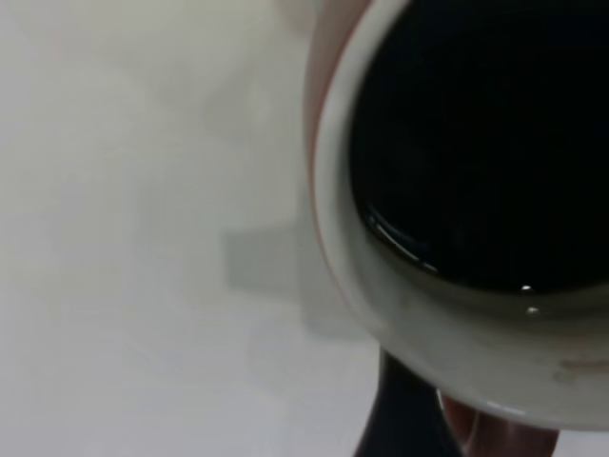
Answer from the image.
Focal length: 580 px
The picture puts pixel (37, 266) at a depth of 8.1 inches.
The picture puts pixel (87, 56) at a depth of 6.9 inches.
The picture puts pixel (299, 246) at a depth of 7.5 inches.
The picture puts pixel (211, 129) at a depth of 7.1 inches.
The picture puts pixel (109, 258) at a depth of 7.9 inches.
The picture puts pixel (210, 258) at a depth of 7.7 inches.
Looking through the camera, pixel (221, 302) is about 8.0 inches away.
